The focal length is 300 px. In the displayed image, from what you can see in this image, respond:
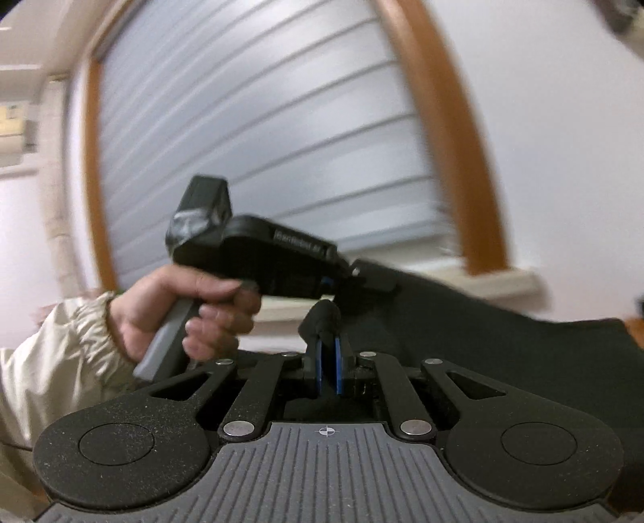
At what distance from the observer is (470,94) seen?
377mm

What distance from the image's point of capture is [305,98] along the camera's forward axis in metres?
0.55

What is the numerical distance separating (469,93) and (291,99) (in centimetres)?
36.2

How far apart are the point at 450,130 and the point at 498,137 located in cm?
8.1

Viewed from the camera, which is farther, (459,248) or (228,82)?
(228,82)

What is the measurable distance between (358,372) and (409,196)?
487 mm

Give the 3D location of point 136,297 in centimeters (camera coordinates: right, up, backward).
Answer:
(-16.4, -1.7, -22.2)

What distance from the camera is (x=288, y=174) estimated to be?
623 mm

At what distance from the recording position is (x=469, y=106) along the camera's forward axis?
37.9 cm

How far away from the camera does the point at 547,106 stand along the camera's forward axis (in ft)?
1.08

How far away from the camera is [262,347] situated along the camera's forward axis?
67.1 cm

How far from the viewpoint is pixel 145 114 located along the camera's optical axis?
2.572ft

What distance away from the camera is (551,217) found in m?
0.37

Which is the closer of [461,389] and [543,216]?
[461,389]

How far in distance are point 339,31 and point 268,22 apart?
0.674 ft

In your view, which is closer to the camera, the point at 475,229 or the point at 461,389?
the point at 461,389

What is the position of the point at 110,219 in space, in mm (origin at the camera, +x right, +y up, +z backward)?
(-920, 244, -1022)

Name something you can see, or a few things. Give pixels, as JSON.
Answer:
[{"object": "window blind", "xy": [262, 141]}, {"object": "dark garment", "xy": [503, 362]}]
